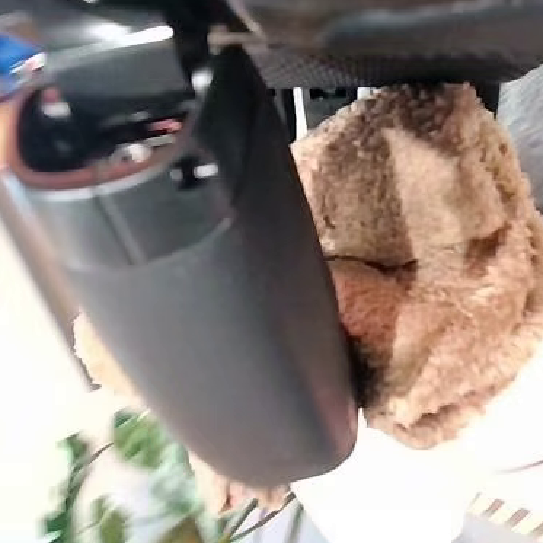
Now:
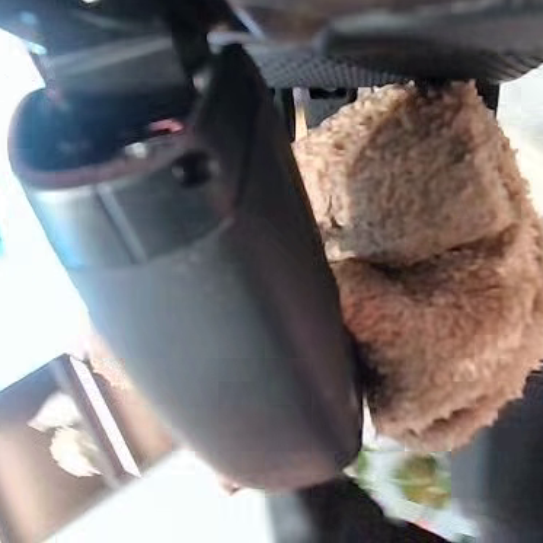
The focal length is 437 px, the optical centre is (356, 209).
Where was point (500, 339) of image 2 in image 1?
moved
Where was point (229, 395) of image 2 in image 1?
moved
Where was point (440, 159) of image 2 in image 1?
moved
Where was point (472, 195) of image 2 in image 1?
moved
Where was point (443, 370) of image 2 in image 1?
moved
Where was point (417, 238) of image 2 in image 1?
moved
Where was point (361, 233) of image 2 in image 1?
moved
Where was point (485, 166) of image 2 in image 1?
moved
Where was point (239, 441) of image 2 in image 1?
on the gripper
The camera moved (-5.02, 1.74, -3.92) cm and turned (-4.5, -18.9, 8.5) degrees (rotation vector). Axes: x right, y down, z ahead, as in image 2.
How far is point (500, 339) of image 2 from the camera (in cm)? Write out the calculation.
Match in image 1: it moved, so can't triangulate
Depth ≈ 8.7 cm
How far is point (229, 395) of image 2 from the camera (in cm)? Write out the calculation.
Match in image 1: it moved, so can't triangulate
Depth ≈ 6.9 cm
